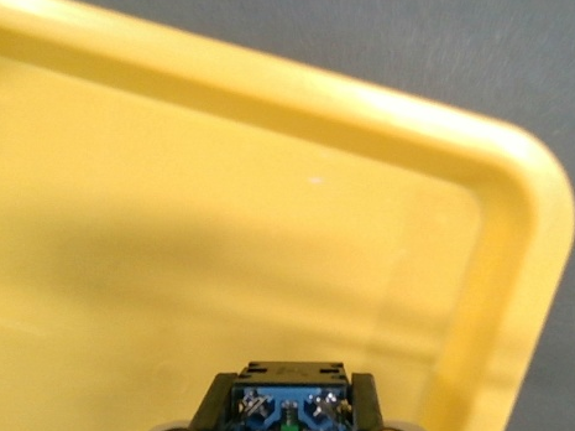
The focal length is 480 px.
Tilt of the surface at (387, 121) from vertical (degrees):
58 deg
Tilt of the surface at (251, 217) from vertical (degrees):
90 deg
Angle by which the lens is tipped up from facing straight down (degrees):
8 deg
